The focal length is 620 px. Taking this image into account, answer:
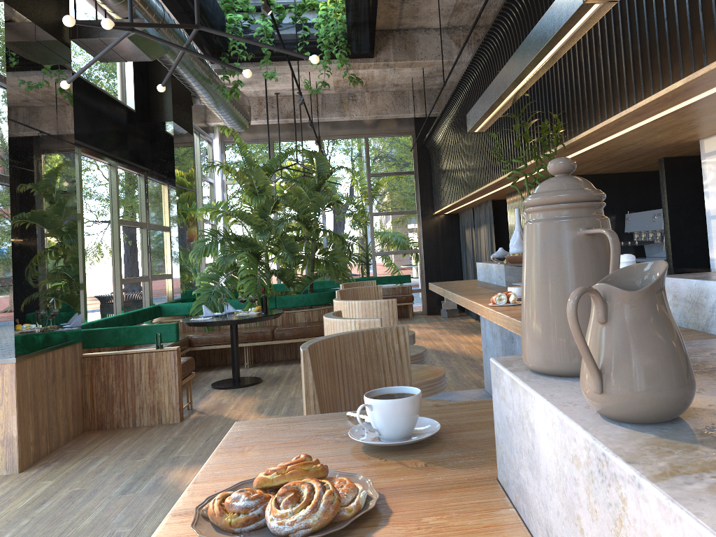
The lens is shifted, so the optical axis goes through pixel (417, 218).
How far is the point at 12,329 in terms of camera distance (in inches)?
168

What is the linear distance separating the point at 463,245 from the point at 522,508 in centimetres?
1156

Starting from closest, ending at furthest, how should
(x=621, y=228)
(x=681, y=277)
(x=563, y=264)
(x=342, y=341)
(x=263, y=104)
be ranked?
1. (x=563, y=264)
2. (x=342, y=341)
3. (x=681, y=277)
4. (x=621, y=228)
5. (x=263, y=104)

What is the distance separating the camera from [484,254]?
1017cm

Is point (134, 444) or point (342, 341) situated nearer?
point (342, 341)

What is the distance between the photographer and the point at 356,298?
13.4 ft

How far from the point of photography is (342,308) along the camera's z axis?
301 cm

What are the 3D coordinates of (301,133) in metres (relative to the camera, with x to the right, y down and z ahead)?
(-2.17, -1.60, 11.66)

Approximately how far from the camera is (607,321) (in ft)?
1.55

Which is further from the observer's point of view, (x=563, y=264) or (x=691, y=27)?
(x=691, y=27)

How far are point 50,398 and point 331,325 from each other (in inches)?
143

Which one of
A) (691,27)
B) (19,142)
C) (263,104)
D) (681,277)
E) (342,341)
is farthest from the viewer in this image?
(263,104)

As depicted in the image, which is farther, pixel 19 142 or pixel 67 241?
pixel 67 241

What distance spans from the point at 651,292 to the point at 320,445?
66cm

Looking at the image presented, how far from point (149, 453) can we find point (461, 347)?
4592 millimetres

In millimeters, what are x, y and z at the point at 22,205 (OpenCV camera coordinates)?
(-2841, -93, 4470)

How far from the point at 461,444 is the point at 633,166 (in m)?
5.75

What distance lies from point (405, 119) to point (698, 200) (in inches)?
314

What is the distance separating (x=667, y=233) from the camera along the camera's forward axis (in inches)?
221

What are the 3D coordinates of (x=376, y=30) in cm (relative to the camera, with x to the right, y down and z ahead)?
(-57, -264, 869)

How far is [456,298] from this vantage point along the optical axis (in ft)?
12.6

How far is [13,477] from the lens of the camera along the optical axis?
4.13 metres

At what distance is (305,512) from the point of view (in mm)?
641
